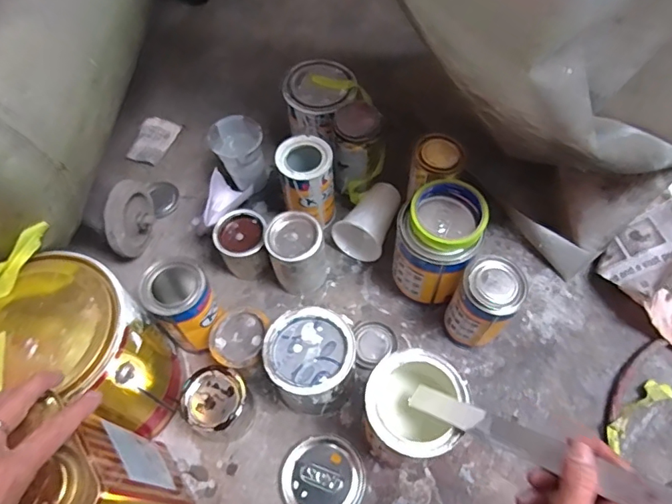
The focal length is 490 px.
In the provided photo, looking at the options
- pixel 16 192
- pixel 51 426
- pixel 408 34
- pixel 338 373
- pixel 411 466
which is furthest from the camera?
pixel 408 34

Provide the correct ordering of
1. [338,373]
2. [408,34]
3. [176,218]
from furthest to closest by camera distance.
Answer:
1. [408,34]
2. [176,218]
3. [338,373]

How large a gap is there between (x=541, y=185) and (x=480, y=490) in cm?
45.5

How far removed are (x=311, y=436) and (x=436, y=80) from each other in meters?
0.623

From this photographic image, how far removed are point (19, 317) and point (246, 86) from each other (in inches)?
23.46

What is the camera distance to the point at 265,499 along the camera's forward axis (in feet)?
1.908

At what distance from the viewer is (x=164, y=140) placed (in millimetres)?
861

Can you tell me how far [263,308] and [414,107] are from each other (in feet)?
1.413

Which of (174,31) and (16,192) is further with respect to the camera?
(174,31)

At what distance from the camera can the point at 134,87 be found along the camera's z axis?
3.064 ft

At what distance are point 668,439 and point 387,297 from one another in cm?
39.6

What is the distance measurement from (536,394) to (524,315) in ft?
0.353

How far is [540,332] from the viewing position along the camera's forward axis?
0.664 m

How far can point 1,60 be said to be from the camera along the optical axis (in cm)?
42.0

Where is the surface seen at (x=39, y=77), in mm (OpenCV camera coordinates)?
(-261, -155, 450)

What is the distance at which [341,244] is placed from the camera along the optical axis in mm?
728

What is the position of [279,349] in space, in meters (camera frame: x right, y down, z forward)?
(-0.062, 0.109, 0.554)

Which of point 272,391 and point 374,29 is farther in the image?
point 374,29

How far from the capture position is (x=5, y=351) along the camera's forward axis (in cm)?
46.1

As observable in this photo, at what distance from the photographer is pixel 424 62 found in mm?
884

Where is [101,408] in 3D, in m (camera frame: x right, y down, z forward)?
(-0.228, 0.152, 0.493)

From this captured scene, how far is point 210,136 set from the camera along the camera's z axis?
73.1 cm

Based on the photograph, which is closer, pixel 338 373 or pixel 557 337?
pixel 338 373
